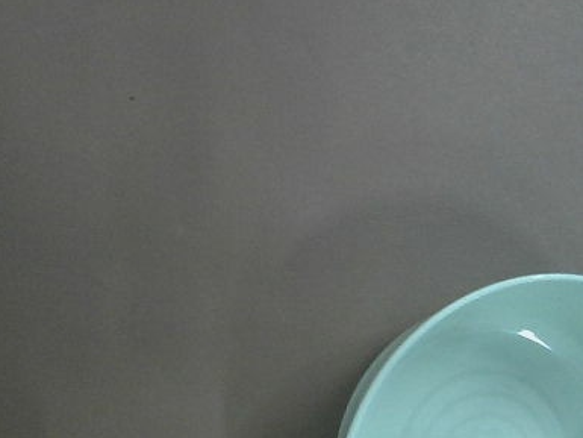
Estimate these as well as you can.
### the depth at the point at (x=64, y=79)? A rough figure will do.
203 millimeters

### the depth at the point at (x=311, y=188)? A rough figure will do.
212 millimeters

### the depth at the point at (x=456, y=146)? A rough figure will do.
221 millimeters

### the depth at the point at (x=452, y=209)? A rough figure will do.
219 millimeters

